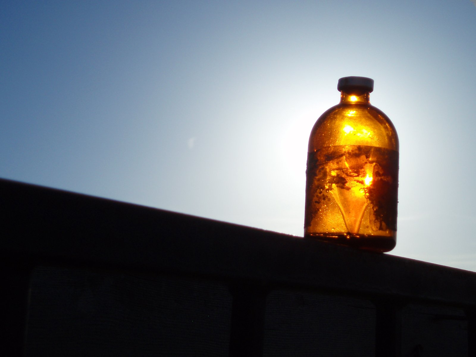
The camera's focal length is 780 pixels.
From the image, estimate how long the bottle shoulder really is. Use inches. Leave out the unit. 2.0
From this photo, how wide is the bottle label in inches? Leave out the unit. 1.9
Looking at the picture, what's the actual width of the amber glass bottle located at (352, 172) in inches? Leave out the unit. 1.9
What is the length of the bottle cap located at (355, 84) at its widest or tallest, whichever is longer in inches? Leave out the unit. 0.8
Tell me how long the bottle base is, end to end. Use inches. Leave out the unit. 2.0
